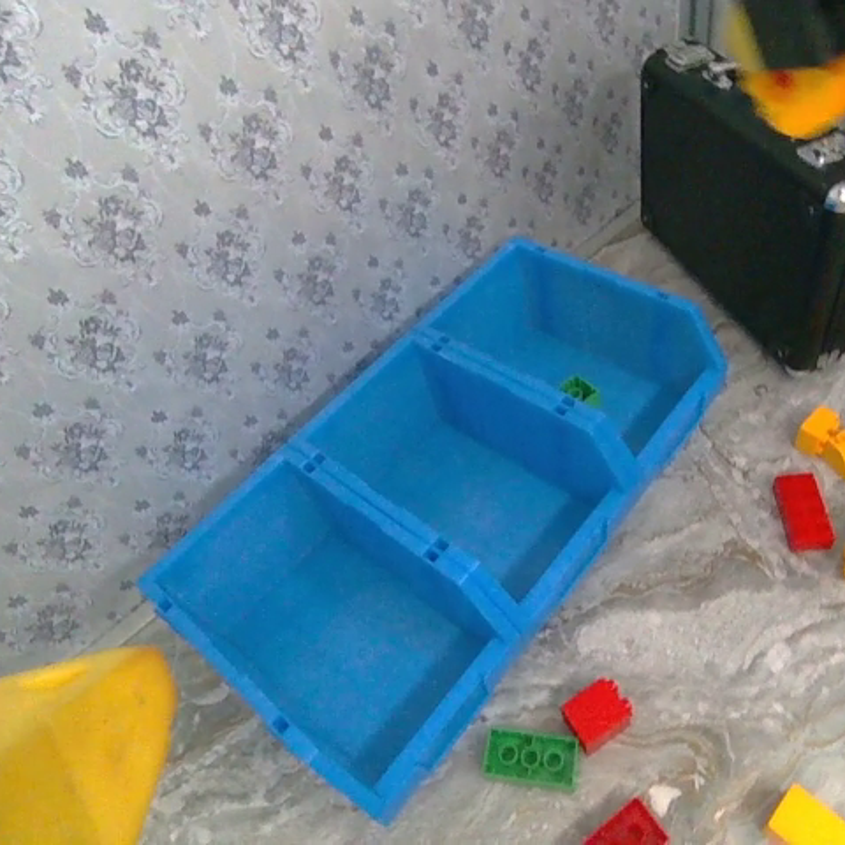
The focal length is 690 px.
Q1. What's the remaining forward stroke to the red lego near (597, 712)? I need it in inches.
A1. 10.9

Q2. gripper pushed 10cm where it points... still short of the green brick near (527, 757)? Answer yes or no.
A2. Yes.

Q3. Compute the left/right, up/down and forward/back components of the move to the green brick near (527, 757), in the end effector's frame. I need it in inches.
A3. right: 0.5 / down: 13.7 / forward: 10.5

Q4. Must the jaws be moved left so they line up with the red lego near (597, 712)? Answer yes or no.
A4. No.

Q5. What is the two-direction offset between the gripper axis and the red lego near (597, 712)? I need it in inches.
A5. right: 2.4 / down: 12.4

